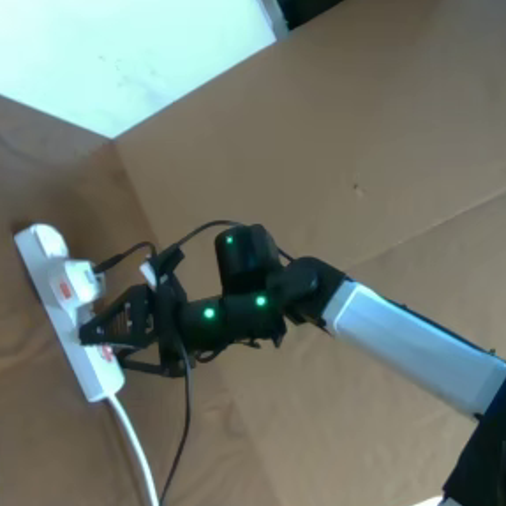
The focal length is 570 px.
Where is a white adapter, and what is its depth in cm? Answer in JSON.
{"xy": [64, 279], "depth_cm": 61.2}
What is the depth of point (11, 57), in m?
0.705
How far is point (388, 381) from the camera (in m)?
0.966
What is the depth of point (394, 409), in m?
0.965
